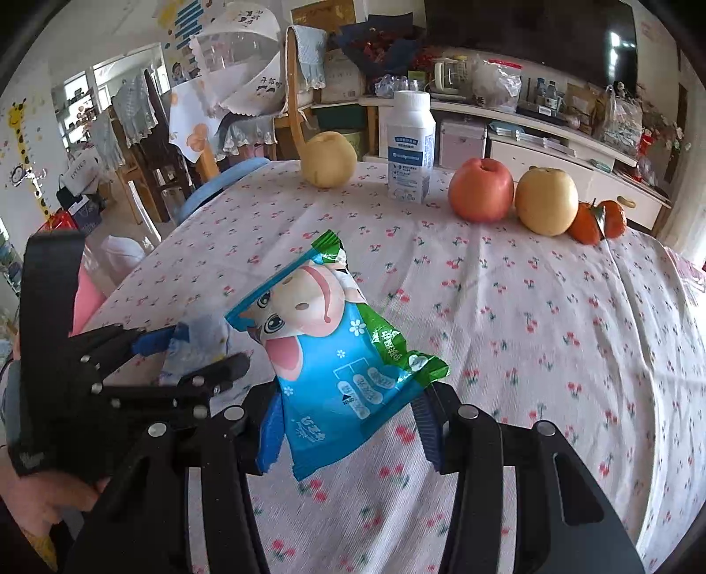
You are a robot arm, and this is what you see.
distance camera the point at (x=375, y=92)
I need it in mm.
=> around 1084 mm
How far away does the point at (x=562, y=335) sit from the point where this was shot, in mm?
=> around 169 mm
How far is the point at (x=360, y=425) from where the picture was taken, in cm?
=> around 9 cm
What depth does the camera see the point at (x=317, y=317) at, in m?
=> around 0.10 m
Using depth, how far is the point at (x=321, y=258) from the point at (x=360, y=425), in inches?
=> around 3 in
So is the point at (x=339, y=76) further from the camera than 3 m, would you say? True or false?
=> false
